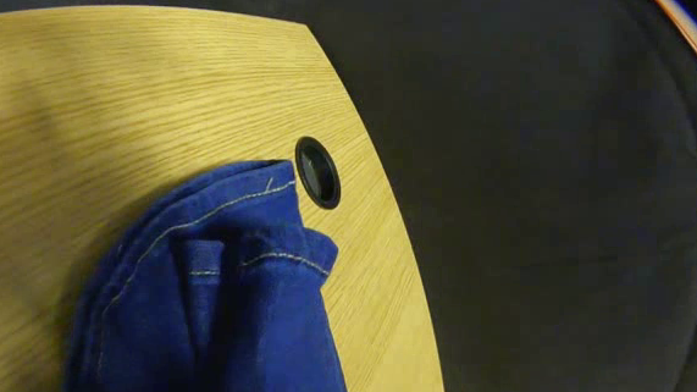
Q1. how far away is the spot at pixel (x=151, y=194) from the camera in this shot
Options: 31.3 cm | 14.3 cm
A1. 14.3 cm

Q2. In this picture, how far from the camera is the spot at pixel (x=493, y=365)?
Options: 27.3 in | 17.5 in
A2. 17.5 in

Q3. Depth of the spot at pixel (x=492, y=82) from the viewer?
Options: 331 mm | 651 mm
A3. 331 mm

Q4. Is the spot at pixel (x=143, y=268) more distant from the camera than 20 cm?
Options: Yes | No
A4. No

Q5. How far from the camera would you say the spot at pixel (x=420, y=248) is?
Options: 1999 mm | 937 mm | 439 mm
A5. 439 mm

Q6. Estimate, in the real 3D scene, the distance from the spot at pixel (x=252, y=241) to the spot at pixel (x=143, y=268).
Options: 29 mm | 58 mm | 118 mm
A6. 58 mm

